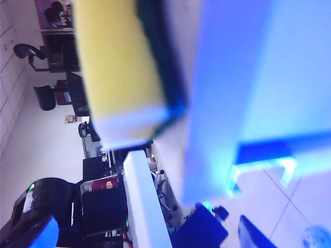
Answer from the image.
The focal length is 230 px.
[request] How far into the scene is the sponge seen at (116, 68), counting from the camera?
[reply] It's about 0.080 m away.
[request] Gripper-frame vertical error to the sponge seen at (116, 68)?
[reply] Around 0.056 m up, I think.
